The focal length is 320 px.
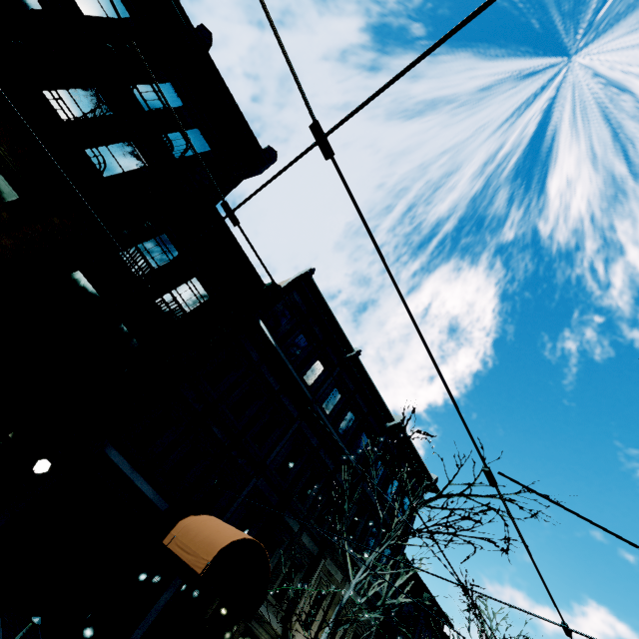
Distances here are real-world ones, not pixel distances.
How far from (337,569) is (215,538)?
9173 mm

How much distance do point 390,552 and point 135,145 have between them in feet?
71.8

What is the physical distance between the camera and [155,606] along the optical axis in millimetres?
9500

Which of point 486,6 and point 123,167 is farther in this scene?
point 123,167

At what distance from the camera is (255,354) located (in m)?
13.5

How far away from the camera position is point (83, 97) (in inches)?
407

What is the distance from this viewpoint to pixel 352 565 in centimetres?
1453

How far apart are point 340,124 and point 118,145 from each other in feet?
39.5

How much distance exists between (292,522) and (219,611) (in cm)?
363

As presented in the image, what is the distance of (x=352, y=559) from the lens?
47.5 ft

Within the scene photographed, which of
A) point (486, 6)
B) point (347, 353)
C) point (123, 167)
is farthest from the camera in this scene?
point (347, 353)

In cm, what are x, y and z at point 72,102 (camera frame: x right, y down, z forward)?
(-781, -686, 1009)

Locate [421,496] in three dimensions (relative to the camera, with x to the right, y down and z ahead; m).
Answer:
(6.25, 10.83, 19.52)

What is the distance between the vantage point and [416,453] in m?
19.0

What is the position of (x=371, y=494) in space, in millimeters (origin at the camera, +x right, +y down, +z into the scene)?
(2710, 9058, 16516)

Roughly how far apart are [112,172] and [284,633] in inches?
684

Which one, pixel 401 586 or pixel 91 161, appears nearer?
pixel 91 161

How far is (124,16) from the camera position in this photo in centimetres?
1180

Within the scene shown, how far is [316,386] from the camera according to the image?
51.6 ft

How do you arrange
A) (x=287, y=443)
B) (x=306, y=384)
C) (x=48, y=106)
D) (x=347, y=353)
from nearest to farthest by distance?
(x=48, y=106)
(x=287, y=443)
(x=306, y=384)
(x=347, y=353)

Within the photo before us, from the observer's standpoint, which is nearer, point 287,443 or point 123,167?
point 123,167

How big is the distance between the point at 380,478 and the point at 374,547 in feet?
10.4

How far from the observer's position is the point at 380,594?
1527cm
